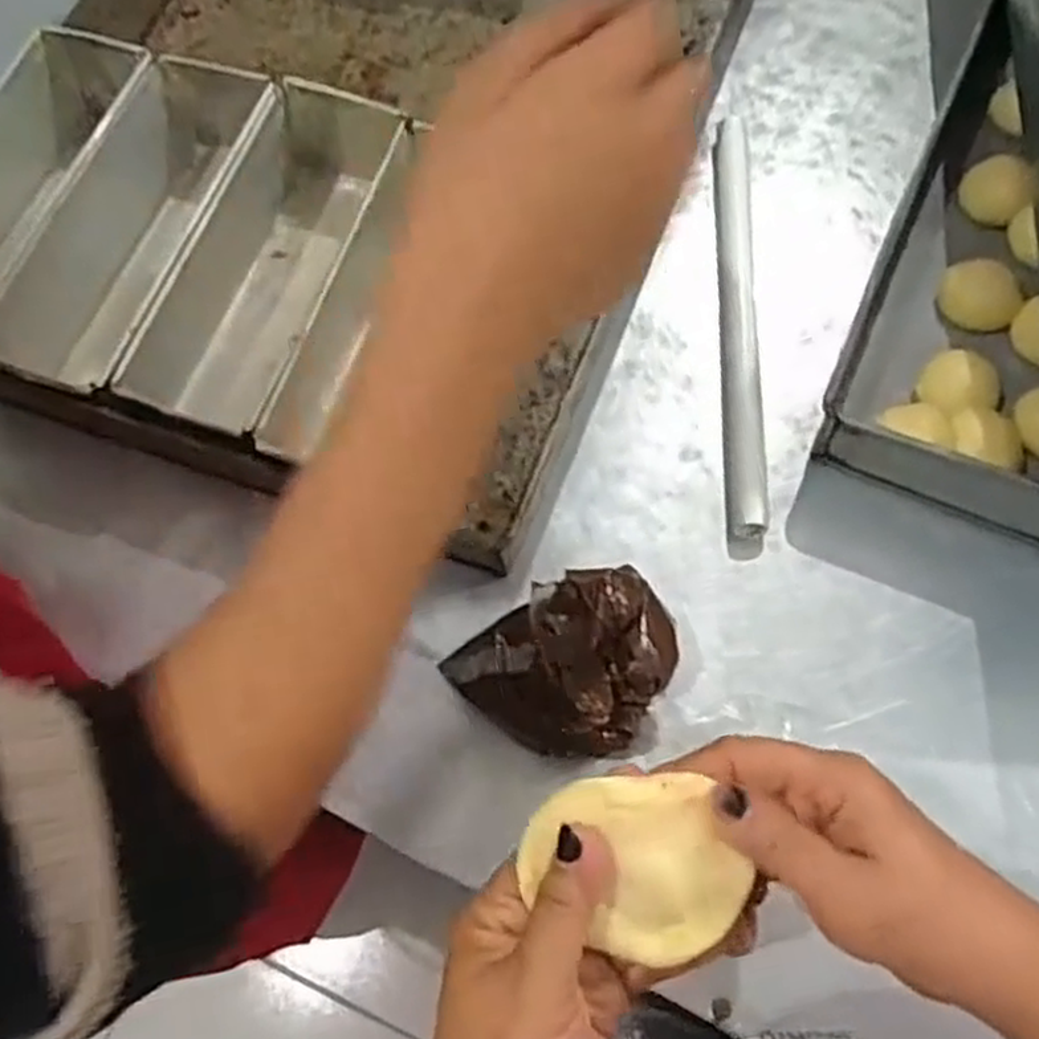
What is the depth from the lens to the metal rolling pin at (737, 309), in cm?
57.1
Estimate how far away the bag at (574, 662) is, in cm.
46.9
